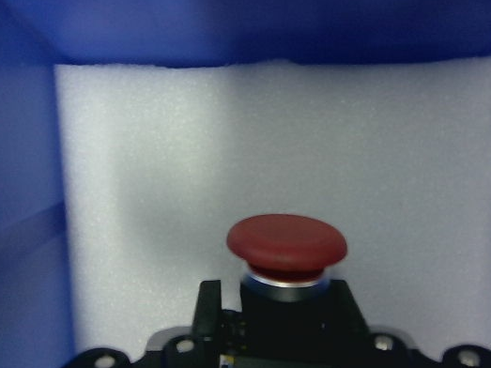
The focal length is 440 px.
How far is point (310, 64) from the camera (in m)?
0.166
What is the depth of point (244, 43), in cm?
15.6
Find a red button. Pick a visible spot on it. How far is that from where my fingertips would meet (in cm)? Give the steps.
Where the fingertips would meet: at (279, 305), depth ≈ 16.0 cm
Red button: at (290, 248), depth ≈ 13.4 cm
Forward = object depth - fingertip depth = 13.4 - 16.0 = -2.6 cm
Right of the fingertips ≈ 0.1 cm
Down from the fingertips ≈ -2.7 cm
Distance = √(forward² + right² + down²) = √((-2.6)² + 0.1² + (-2.7)²) = 3.7 cm
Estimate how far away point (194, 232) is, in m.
0.170
